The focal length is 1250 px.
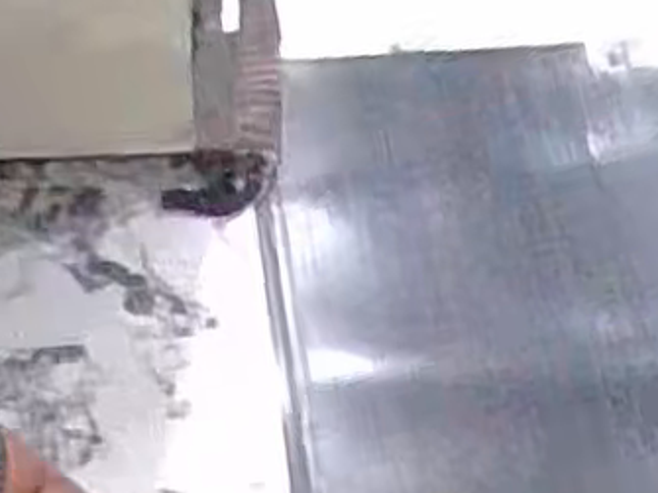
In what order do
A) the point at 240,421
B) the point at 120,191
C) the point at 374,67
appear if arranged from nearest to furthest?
1. the point at 240,421
2. the point at 120,191
3. the point at 374,67

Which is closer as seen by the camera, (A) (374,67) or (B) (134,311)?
(B) (134,311)

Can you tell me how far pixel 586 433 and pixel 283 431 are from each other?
0.528 meters

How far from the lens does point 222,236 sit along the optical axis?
2.209m

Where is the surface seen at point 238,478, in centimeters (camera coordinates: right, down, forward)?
(-14.2, 36.2, 192.9)

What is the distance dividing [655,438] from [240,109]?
93.4 cm

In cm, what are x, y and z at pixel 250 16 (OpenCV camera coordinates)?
(-14.1, -40.6, 225.7)

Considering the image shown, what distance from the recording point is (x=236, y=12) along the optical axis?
218.2 centimetres

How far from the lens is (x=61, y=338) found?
2052mm

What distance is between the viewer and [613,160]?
2.506 meters

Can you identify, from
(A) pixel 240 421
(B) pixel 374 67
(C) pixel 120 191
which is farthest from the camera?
(B) pixel 374 67

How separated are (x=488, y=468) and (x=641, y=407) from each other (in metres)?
0.318

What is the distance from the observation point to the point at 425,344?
7.220 ft

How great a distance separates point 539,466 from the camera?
211.8 cm

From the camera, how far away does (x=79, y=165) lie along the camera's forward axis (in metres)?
2.213

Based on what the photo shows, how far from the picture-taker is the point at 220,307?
6.938 feet

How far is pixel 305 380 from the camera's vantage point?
2.104 meters

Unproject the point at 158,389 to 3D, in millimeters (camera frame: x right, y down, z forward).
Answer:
(-279, 234, 2020)

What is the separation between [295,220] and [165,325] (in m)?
0.325

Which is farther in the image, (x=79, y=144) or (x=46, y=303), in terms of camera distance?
(x=79, y=144)

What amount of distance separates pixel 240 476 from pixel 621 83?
3.911 ft

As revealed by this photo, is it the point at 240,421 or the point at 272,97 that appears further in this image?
the point at 272,97

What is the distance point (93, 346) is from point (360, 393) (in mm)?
458
